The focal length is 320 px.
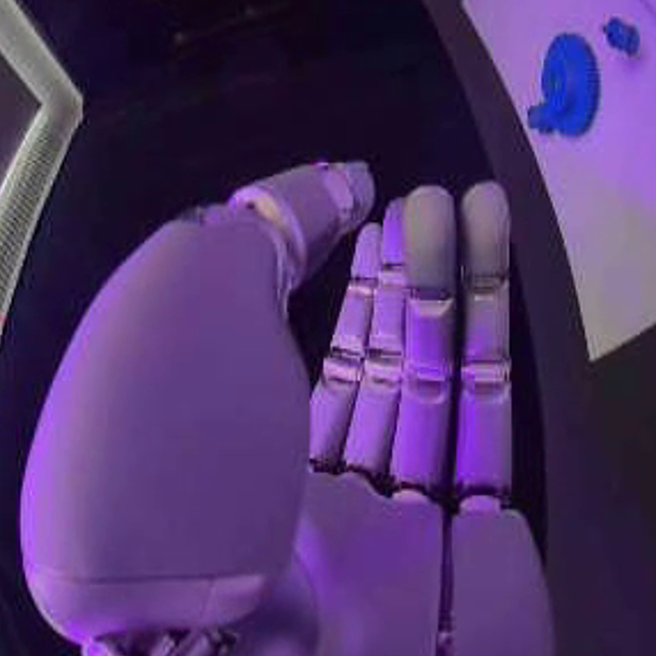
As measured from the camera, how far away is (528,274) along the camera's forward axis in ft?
1.047

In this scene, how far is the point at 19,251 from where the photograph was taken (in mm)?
931

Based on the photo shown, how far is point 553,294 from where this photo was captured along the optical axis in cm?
26.8

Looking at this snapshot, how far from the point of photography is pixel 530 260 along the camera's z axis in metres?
0.311

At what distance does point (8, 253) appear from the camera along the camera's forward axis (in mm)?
886

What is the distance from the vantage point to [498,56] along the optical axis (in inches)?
10.76

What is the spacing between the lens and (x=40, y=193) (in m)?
1.031

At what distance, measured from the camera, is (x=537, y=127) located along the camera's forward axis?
0.213m
